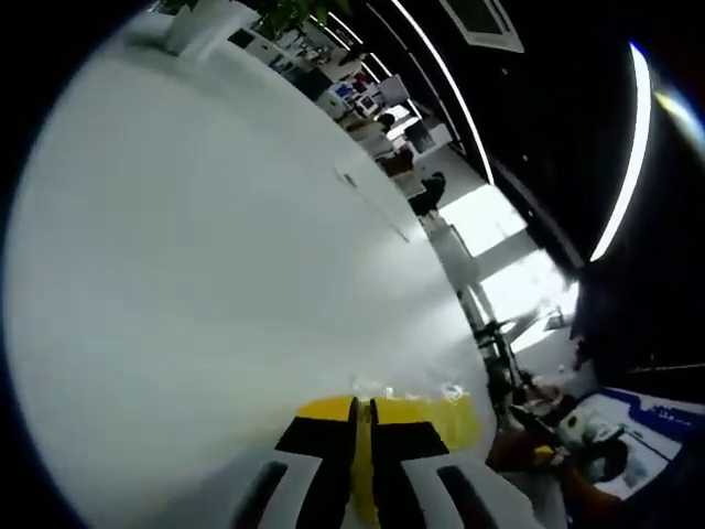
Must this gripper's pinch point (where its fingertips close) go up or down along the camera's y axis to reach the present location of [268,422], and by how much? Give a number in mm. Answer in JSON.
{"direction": "down", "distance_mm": 19}

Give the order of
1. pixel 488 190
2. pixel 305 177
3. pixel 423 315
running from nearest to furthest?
pixel 305 177 < pixel 423 315 < pixel 488 190

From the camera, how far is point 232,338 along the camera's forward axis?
108mm

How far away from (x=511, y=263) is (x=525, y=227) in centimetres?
98.1

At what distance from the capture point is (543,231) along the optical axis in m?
3.557

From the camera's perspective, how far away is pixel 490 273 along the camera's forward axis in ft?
14.792

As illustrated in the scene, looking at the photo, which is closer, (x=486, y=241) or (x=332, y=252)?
(x=332, y=252)

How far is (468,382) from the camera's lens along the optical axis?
0.454m

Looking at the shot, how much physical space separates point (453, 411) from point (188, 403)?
0.239 meters

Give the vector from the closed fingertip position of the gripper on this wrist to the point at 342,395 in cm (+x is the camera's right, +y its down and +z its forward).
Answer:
(-1.4, 2.5, 2.9)

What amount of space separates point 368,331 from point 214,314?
0.149m

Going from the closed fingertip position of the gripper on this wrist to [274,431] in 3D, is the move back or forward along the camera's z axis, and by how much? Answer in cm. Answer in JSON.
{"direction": "back", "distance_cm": 2.6}

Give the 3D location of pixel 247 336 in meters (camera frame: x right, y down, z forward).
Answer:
(-0.065, 0.027, 0.116)

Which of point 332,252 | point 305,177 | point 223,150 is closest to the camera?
point 223,150

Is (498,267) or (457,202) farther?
(457,202)

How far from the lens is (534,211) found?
3408 millimetres

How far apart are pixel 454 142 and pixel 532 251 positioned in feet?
12.116

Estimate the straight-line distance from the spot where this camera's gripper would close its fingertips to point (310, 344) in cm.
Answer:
4.7

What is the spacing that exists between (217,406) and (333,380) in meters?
0.086

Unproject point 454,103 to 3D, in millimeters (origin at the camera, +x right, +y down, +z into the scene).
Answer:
(1933, -4005, 3568)

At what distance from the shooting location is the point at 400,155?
117.02 inches

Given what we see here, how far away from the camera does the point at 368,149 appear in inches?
93.77

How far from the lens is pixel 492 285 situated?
4.418 meters

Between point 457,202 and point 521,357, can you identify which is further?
point 457,202

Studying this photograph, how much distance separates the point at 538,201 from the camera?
10.792 feet

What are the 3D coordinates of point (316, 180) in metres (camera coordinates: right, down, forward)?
(-0.069, -0.154, 0.302)

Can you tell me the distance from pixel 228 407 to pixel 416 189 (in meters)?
3.224
